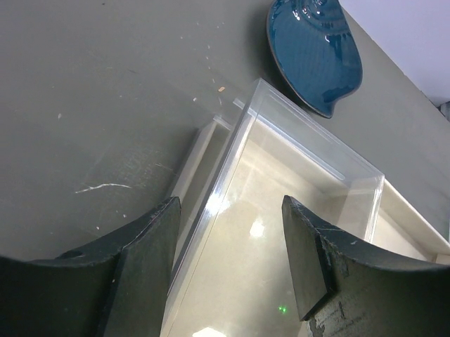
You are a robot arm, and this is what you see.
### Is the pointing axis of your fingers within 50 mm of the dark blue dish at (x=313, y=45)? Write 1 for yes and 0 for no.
0

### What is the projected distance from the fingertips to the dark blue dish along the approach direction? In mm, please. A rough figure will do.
~283 mm.

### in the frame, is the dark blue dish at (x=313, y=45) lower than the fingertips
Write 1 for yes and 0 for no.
0.

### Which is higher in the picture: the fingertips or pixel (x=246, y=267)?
The fingertips.

